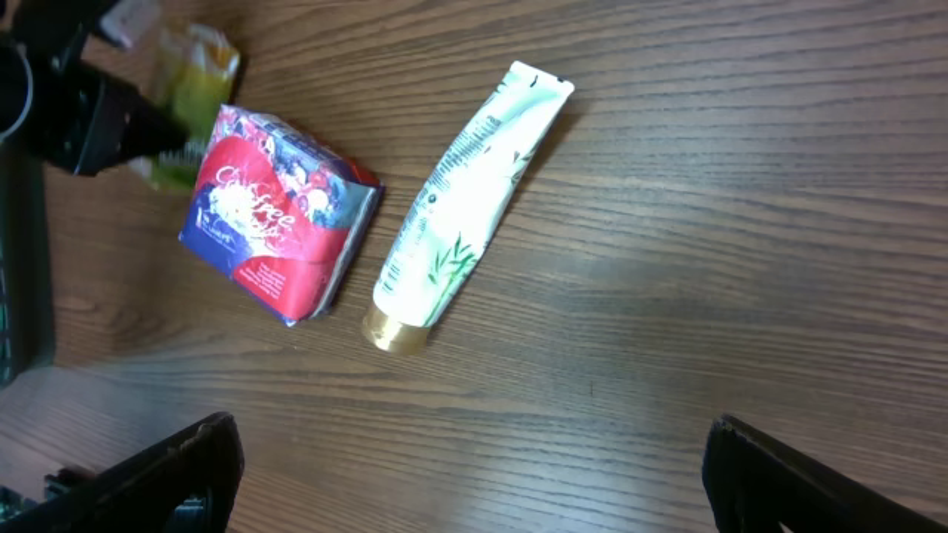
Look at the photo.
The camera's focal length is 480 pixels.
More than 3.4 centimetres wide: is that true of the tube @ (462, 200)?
yes
